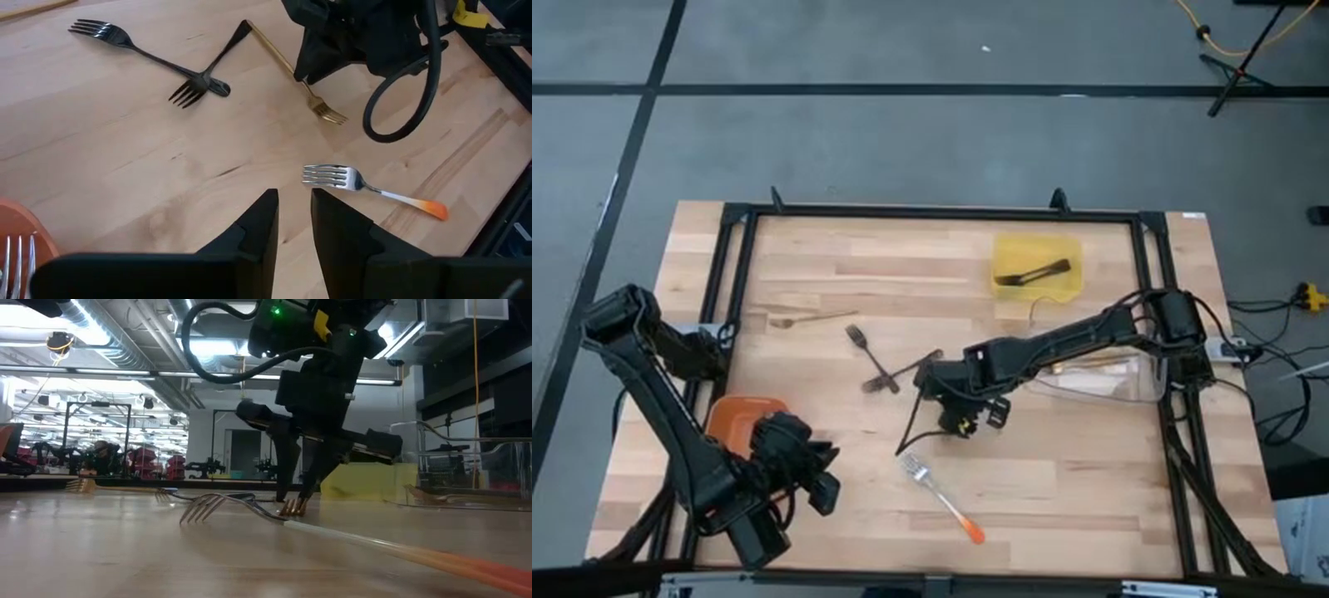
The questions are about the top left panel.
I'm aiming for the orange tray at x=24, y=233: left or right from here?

Left

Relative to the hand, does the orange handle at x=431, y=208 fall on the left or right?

Right

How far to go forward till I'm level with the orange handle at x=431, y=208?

About 18.6 centimeters

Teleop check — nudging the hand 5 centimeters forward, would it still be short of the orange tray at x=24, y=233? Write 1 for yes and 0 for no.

1

